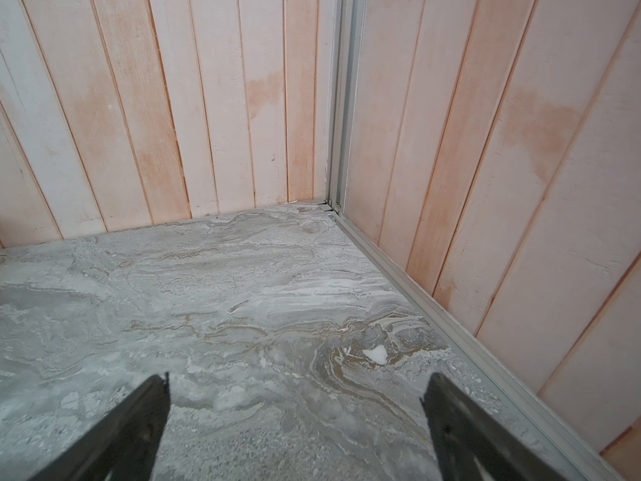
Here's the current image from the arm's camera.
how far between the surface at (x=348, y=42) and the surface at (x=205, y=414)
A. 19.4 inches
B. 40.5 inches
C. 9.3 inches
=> A
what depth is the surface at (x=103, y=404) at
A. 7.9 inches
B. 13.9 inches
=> A
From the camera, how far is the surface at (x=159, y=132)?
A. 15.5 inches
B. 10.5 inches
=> A
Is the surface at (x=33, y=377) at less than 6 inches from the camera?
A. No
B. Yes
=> A
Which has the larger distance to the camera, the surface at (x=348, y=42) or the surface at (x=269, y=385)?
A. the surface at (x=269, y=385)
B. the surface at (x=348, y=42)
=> B
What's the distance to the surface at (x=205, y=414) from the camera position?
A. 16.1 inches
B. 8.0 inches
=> B
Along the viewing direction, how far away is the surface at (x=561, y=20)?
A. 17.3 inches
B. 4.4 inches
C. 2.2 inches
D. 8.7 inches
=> D
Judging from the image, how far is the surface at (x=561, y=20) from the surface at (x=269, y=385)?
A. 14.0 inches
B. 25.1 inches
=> A
